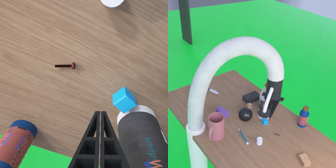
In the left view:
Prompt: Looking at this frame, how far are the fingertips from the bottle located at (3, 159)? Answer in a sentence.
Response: The straight-line distance between the gripper tips and the bottle located at (3, 159) is 16.5 centimetres.

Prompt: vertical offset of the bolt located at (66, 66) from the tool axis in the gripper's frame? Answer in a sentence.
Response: The gripper's vertical error to the bolt located at (66, 66), expressed in its own frame, is 1.4 centimetres up.

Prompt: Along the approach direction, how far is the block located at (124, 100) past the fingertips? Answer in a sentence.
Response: The forward distance from the fingertips along the gripper's axis to the block located at (124, 100) is 6.0 centimetres.

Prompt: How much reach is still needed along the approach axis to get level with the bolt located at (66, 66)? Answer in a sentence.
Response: The gripper's remaining advance to be level with the bolt located at (66, 66) is 8.0 centimetres.

